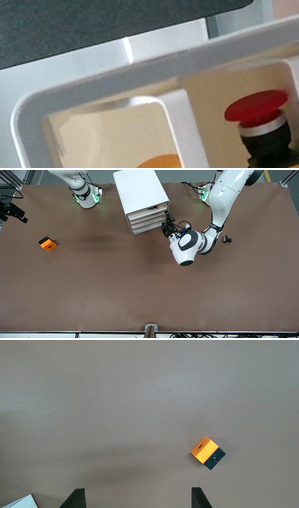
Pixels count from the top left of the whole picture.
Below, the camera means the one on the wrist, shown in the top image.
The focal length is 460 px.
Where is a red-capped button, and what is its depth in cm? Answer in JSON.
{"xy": [259, 106], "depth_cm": 26.3}
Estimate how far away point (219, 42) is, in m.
0.22
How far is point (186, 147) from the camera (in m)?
0.20
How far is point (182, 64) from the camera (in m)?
0.21
